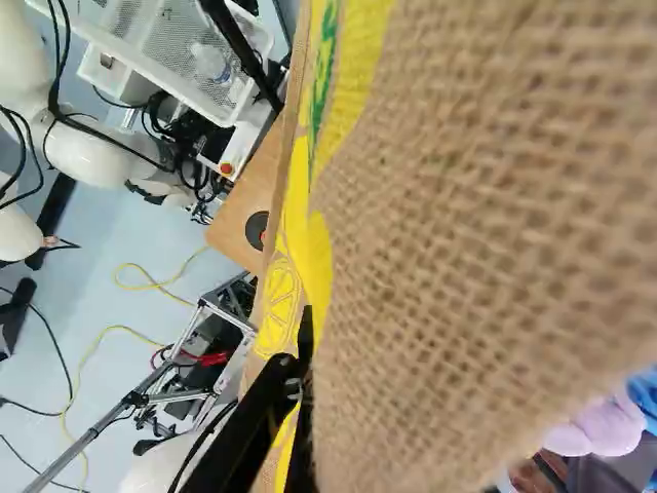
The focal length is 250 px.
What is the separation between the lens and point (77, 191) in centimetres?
121.2

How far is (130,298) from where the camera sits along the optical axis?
1.317 m

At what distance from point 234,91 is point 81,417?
2111 mm

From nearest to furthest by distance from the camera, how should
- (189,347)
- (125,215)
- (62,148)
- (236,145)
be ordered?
(62,148) → (236,145) → (189,347) → (125,215)

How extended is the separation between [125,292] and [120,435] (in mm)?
957

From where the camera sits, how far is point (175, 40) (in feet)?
1.885

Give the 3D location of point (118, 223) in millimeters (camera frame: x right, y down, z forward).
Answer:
(-1104, -166, 1239)

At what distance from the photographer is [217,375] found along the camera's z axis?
86.3cm

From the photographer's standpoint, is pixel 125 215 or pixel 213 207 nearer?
pixel 213 207

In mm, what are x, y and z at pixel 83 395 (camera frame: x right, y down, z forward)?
(-1517, 838, 1437)

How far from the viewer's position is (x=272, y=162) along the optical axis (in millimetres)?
533

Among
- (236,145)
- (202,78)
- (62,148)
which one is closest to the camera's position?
(62,148)

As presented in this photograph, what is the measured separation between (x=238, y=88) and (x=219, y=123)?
0.165 m

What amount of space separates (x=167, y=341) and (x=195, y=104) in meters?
1.361

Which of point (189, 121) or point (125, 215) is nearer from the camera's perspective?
point (189, 121)

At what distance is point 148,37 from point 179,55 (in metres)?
0.086

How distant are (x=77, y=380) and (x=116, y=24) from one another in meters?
1.846

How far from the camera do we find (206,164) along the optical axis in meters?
0.713

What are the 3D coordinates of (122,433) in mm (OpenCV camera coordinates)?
(-1316, 1094, 1482)

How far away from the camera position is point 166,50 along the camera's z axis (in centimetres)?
57.9

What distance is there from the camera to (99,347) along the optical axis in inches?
54.16

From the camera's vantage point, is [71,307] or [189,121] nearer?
[189,121]

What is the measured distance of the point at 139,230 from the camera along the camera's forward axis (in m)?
1.244
